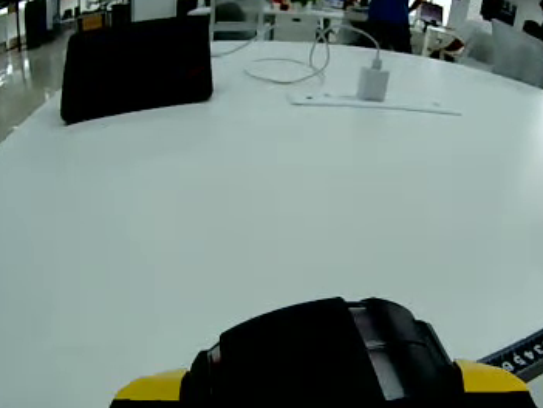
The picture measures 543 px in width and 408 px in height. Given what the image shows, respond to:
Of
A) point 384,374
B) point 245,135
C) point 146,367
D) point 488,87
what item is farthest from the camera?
point 488,87

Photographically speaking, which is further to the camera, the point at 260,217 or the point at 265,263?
the point at 260,217

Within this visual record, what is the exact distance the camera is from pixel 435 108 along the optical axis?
1.577 feet

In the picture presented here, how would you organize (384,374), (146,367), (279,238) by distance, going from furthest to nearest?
1. (279,238)
2. (146,367)
3. (384,374)

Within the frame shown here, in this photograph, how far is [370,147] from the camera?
347mm

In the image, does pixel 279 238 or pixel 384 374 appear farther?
pixel 279 238

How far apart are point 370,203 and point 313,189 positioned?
50 mm

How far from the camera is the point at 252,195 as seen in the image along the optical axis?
266 mm

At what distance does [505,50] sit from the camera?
3.757ft

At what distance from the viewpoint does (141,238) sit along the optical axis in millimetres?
223

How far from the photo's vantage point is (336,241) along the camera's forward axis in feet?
0.736

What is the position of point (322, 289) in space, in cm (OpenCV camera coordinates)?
(2.9, 5.1, 19.0)

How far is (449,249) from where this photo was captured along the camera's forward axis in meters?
0.217

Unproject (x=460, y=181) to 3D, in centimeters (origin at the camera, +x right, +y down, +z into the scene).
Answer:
(19.2, -2.4, 29.8)

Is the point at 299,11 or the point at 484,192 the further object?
the point at 299,11

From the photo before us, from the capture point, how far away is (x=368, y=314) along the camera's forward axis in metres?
0.076

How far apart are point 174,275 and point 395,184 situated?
0.206 m

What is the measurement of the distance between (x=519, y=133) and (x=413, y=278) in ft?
1.527

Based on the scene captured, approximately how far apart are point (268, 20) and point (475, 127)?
3052 mm

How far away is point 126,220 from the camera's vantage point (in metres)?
0.238

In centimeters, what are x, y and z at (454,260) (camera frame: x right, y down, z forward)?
(13.0, 4.1, 20.8)

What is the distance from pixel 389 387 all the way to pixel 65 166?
358 mm

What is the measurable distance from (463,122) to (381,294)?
0.408 metres
